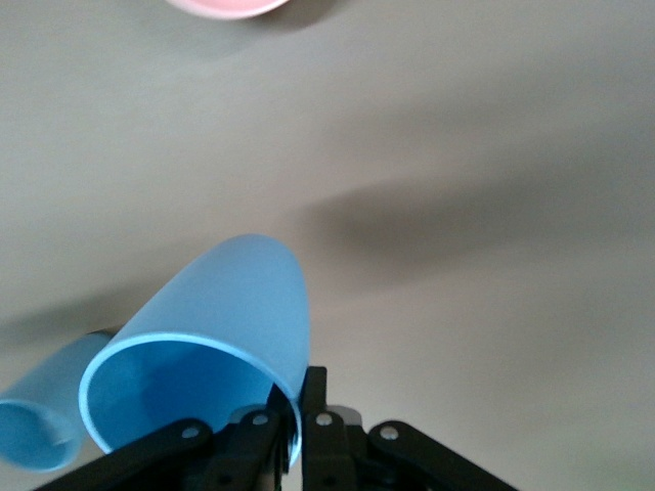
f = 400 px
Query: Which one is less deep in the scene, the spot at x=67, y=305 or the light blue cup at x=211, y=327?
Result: The light blue cup at x=211, y=327.
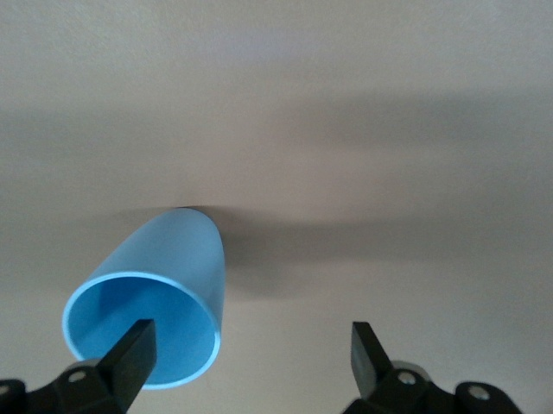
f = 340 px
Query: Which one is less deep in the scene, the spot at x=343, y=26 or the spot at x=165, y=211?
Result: The spot at x=343, y=26.
